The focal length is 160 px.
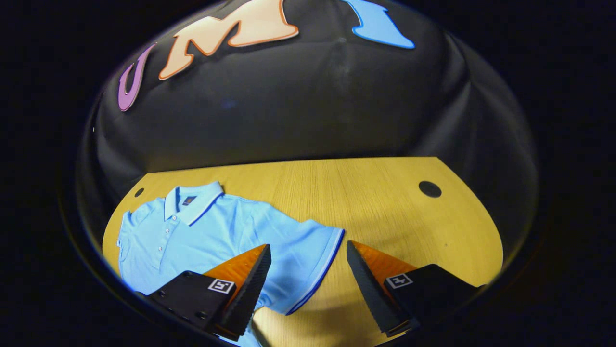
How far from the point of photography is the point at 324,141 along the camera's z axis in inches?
13.89

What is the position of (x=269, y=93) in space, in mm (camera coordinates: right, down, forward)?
(-79, -197, 265)

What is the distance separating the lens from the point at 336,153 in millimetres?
376

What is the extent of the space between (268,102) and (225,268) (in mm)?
322

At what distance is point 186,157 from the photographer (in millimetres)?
357

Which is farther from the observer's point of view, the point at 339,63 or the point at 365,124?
the point at 365,124

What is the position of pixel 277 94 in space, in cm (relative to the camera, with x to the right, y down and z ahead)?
(-6.1, -19.3, 26.9)

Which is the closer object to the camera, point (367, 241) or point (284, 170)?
point (367, 241)

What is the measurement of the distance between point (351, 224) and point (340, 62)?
1.106ft

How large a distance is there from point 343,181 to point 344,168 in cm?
5.3

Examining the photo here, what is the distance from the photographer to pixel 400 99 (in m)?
0.267

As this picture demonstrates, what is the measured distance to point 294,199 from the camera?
10.26 inches

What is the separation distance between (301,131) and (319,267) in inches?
11.78

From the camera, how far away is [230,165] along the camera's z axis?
1.293 ft

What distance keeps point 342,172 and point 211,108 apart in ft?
1.137

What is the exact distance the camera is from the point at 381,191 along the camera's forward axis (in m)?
0.260

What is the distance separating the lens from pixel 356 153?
376 mm

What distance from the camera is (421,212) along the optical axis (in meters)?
0.205

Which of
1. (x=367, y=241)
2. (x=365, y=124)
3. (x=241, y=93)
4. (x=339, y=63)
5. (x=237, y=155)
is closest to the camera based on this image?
(x=367, y=241)

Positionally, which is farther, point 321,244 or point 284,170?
point 284,170

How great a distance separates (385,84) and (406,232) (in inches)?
12.98

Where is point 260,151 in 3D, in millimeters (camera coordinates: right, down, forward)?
(-118, -75, 365)

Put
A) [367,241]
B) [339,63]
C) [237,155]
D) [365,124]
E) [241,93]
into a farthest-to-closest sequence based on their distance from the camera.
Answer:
[237,155]
[365,124]
[241,93]
[339,63]
[367,241]
